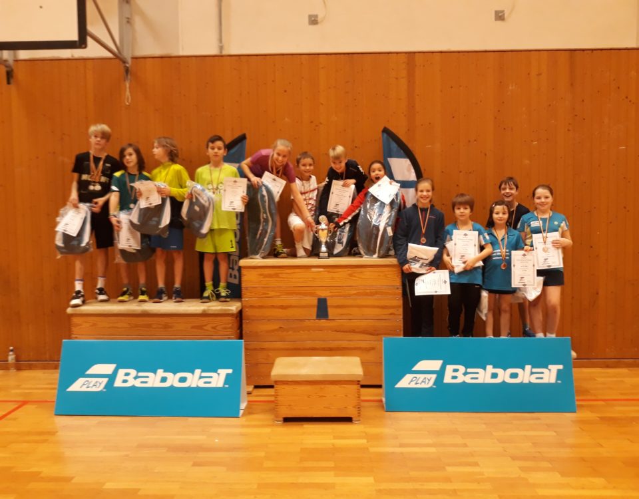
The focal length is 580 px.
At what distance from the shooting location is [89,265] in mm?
5023

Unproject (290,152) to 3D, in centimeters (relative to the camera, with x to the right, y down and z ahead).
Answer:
(-24, -80, 474)

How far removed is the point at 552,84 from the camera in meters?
4.90

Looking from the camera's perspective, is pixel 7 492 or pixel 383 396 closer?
pixel 7 492

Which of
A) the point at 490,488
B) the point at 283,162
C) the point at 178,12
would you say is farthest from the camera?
the point at 178,12

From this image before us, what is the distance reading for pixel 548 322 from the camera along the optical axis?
443 cm

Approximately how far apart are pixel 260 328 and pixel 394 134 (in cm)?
196

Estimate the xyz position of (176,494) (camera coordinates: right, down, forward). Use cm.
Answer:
(-66, 112, 264)

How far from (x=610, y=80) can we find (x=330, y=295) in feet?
9.95

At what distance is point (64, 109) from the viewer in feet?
16.3

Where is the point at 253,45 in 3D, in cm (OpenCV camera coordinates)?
(-66, -207, 584)

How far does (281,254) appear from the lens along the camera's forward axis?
462 cm

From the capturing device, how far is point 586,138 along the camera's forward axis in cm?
492

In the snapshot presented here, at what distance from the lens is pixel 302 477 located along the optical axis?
282 cm

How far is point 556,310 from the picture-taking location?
4.39m

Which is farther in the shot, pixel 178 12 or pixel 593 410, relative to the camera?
pixel 178 12

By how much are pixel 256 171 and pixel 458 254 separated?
1698mm

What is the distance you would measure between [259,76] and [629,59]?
3.15 meters

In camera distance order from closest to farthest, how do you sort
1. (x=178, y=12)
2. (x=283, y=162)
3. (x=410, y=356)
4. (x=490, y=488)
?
(x=490, y=488), (x=410, y=356), (x=283, y=162), (x=178, y=12)

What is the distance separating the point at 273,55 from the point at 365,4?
1.47 metres

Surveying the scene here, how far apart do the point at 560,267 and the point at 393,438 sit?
198cm

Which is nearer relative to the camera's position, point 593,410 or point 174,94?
point 593,410

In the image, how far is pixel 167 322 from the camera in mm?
4316
